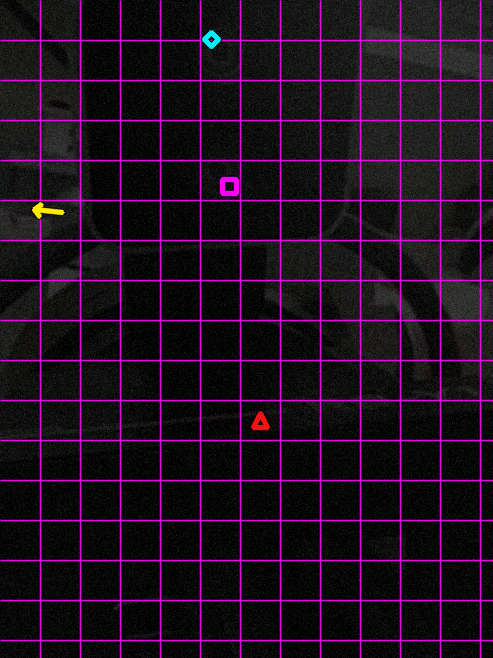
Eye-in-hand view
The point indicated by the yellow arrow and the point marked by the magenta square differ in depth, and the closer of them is the point marked by the magenta square.
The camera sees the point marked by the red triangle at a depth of 147 mm.
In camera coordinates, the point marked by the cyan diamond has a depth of 152 mm.
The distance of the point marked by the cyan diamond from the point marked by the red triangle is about 55 mm.
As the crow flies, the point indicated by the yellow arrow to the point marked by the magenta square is 2537 mm.
